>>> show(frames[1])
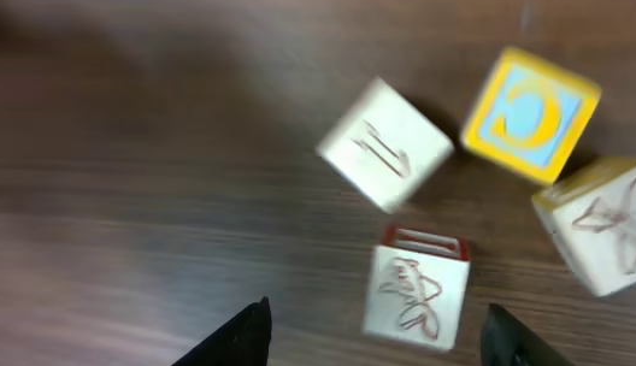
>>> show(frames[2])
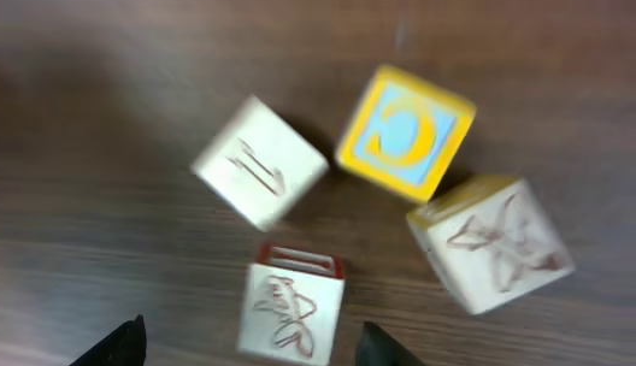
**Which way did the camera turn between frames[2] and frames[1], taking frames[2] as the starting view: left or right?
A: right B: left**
B

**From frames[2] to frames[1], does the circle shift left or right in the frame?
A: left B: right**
B

